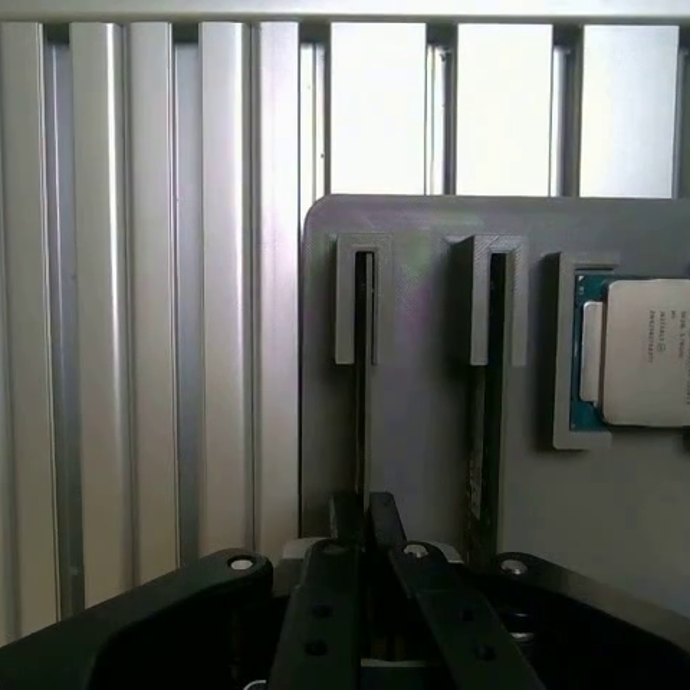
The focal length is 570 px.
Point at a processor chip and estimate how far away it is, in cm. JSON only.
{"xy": [667, 351], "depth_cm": 16.0}
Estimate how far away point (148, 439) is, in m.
0.183
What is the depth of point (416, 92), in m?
0.176
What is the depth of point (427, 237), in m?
0.173
